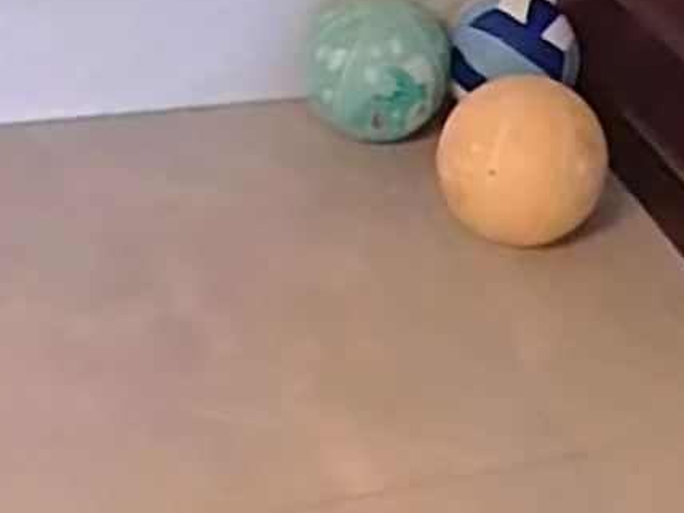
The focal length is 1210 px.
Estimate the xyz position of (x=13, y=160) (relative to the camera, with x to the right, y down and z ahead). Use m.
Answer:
(-0.463, -0.137, 1.738)

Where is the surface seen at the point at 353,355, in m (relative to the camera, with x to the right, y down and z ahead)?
(0.015, 0.115, 1.411)

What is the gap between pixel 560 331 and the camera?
1462mm

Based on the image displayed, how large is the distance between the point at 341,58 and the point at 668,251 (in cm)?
51.0

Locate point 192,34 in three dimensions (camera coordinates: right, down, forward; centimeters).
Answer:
(-25.5, -38.0, 207.0)

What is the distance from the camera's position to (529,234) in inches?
58.32

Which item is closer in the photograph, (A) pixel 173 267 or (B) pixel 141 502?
(B) pixel 141 502

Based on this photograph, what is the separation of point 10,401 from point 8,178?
48.6 centimetres

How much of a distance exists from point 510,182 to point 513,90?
0.381ft

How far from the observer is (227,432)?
1.302m

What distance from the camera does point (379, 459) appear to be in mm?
1313

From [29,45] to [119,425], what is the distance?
87.9 cm

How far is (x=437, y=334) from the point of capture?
4.757 feet

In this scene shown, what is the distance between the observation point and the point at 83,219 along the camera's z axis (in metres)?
1.606

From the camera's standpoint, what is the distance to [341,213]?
1.589m

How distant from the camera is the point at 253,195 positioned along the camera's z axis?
5.323ft

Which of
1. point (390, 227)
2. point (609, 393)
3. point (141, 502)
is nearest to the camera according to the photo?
point (141, 502)

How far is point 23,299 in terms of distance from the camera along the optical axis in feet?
4.811

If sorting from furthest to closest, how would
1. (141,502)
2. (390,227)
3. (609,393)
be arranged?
(390,227) → (609,393) → (141,502)

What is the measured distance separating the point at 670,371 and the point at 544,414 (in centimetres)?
16.8

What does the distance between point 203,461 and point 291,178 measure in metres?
0.496

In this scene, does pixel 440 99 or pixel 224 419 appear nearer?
pixel 224 419

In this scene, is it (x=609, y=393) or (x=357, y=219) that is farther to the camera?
(x=357, y=219)
